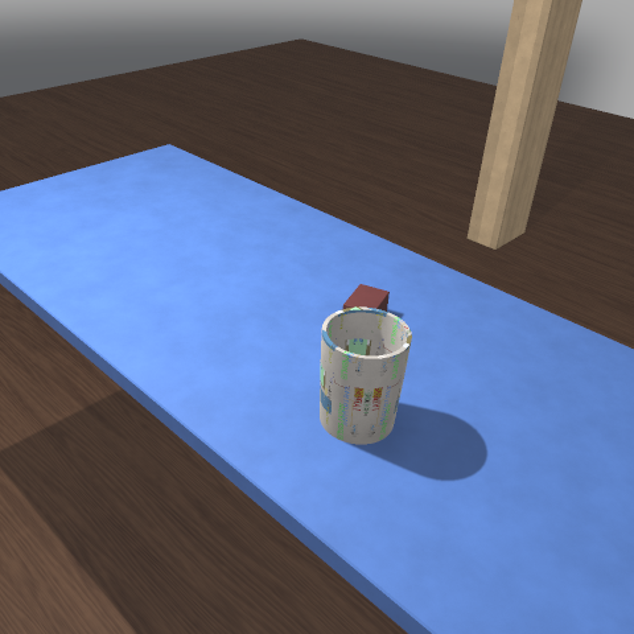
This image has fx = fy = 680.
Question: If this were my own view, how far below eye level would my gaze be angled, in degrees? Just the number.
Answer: 34

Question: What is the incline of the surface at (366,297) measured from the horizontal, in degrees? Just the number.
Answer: 0

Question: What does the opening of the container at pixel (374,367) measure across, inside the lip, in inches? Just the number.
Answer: 3.5

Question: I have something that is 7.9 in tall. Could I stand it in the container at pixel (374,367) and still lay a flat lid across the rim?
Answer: No

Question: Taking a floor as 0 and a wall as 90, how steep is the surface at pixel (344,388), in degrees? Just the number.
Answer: 88

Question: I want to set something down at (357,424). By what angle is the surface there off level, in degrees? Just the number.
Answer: 87

